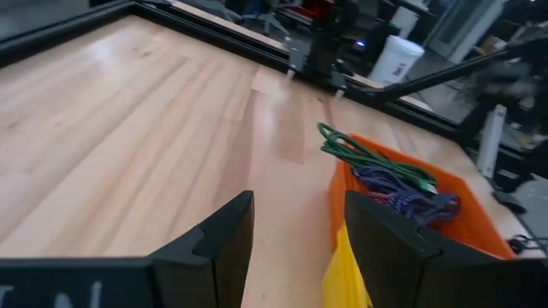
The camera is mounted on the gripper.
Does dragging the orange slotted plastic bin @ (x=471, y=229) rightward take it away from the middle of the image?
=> yes
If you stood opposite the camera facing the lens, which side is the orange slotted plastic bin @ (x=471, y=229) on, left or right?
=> left
